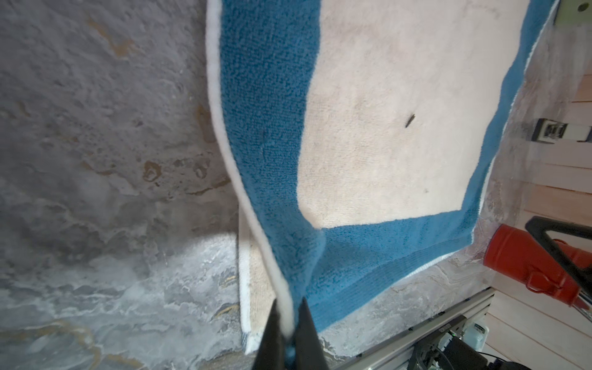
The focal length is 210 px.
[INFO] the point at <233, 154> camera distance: 105 mm.
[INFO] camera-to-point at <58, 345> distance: 94 mm.
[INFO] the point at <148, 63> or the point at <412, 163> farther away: The point at <412, 163>.
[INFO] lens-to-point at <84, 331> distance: 98 mm.
